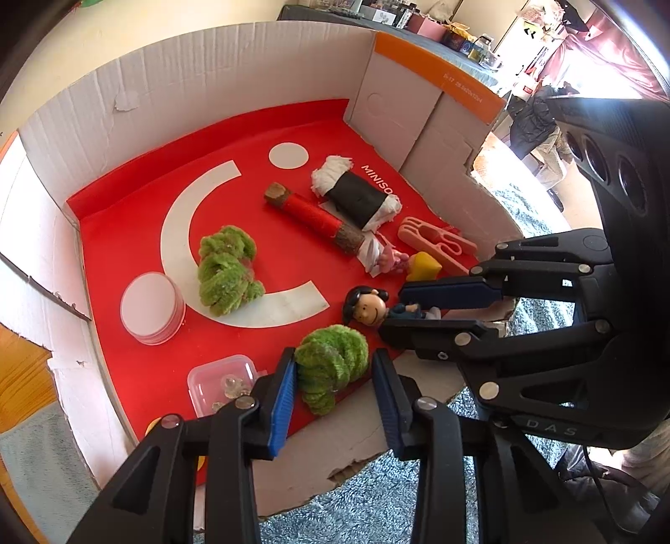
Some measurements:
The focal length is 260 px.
> Point to a red-floored cardboard box.
(210,84)
> Find a black-and-white roll and give the pixel.
(356,197)
> Find a red stick and give the pixel.
(314,222)
